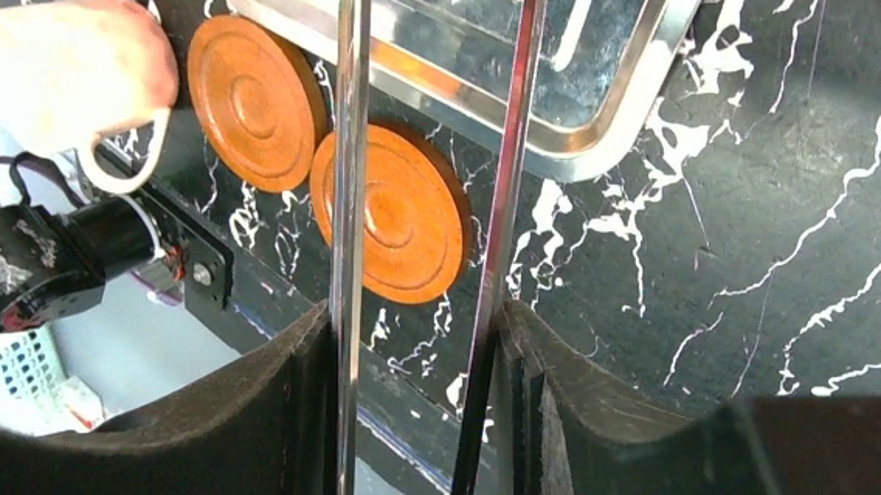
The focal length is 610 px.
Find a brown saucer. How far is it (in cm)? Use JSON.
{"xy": [255, 90], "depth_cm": 36.4}
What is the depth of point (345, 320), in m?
0.13
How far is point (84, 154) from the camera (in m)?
0.37
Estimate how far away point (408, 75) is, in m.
0.30
